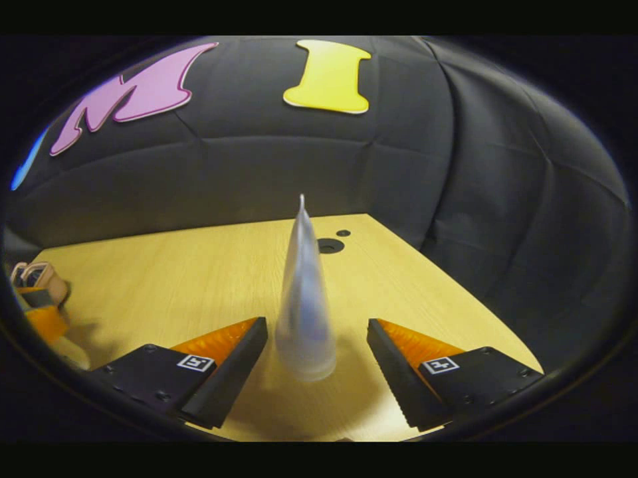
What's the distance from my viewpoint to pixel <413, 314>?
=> 8in
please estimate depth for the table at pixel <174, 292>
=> 9in
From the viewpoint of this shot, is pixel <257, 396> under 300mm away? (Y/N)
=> Y
